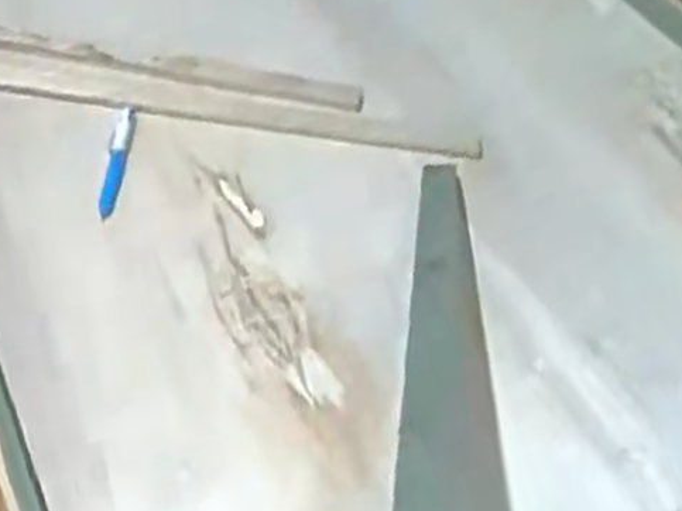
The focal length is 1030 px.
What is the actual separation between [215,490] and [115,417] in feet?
0.349

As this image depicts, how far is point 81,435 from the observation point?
0.770m

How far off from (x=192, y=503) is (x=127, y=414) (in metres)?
0.094

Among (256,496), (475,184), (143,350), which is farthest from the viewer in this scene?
(475,184)

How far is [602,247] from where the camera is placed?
884 millimetres

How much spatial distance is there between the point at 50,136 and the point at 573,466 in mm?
538

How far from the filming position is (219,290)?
79.8cm

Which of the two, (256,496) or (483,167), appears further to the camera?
(483,167)

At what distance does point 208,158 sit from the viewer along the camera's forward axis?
90.9 cm

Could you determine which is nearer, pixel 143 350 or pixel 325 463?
pixel 325 463

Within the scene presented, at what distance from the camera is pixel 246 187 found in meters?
0.894

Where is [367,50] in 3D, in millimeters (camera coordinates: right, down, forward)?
(47, -362, 1824)

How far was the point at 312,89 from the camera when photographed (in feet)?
3.328

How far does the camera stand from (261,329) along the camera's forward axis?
0.780m

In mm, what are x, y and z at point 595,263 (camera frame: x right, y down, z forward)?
(212, 6, 871)

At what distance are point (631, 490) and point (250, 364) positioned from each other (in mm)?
283

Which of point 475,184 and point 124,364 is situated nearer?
point 124,364

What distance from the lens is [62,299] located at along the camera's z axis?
0.835 m

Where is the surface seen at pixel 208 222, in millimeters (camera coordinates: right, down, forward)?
(-111, -28, 856)

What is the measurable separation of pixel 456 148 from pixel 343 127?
0.107 meters

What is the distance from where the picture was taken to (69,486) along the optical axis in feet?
2.464

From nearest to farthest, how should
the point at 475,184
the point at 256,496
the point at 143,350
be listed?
the point at 256,496, the point at 143,350, the point at 475,184

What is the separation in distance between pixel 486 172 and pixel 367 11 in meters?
0.960
